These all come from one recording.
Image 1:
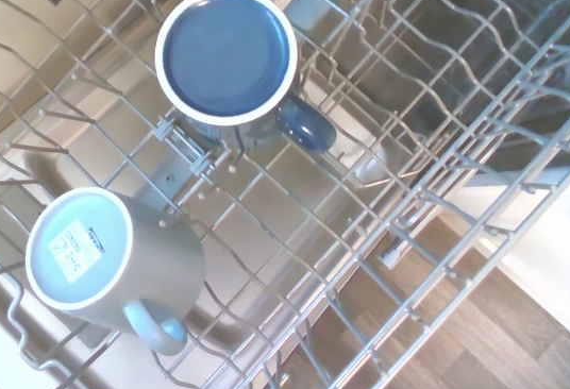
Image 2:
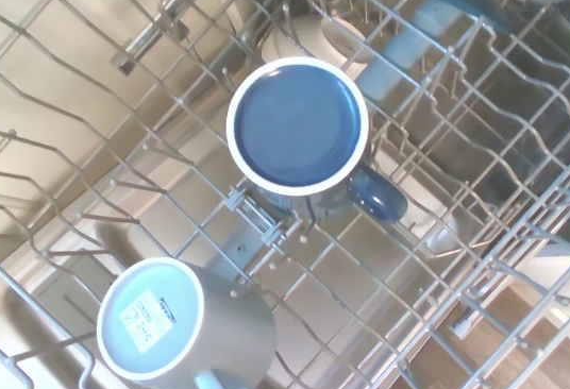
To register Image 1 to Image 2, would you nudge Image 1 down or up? down
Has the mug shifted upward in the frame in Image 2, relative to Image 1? no
